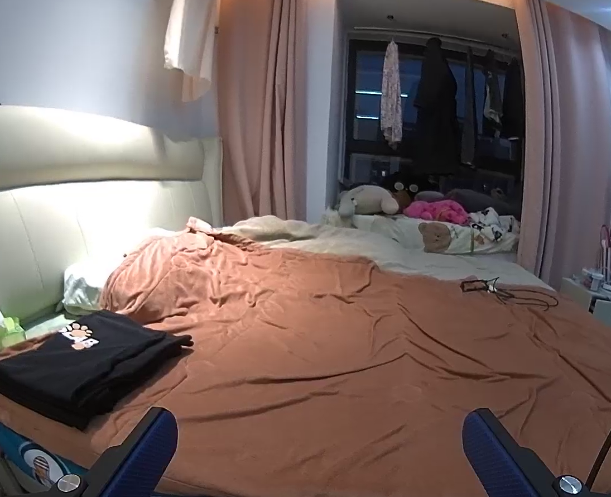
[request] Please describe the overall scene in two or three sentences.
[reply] The scene is a bedroom with a large bed covered by a rust-coloured spread and backed by a pale padded headboard. Behind the bed, clothes hang in front of a dark window framed by pink curtains, and soft toys rest on the ledge below. Two gripper fingers are visible along the bottom edge of the view.
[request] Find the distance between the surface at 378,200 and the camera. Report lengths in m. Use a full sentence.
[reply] From where the picture was taken, the surface at 378,200 is about 1.98 meters away.
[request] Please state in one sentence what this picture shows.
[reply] The picture shows a bedroom with a large bed, seen from behind the two fingers of a gripper, with clothes hanging at a window in the background.
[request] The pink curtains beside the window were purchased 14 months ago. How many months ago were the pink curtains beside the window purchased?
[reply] The pink curtains were purchased 14 months ago.
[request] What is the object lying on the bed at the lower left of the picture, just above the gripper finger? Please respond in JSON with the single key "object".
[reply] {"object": "folded black garment"}
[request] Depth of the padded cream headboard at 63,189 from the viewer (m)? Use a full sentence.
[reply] The padded cream headboard at 63,189 sits 0.89 meters from the camera.
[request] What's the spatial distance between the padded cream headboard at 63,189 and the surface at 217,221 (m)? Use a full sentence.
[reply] The padded cream headboard at 63,189 and the surface at 217,221 sit about 1.09 meters from each other.
